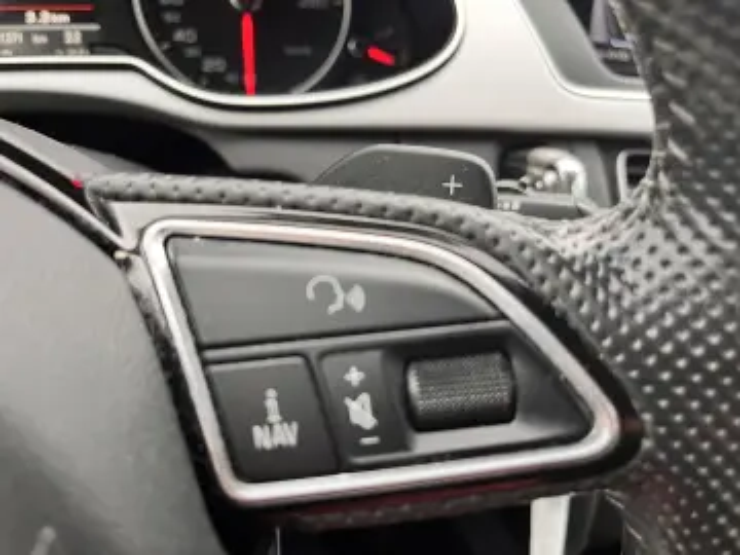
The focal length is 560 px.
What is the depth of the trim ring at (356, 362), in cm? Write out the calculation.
Opposite edges: (200, 432), (597, 383)
Physical size ≈ 6.2 cm
Size in pixels = √((597 − 200)² + (432 − 383)²) = 400 px
Depth = focal length × physical size / size in pixels = 560 × 6.2 / 400 = 8.7 cm
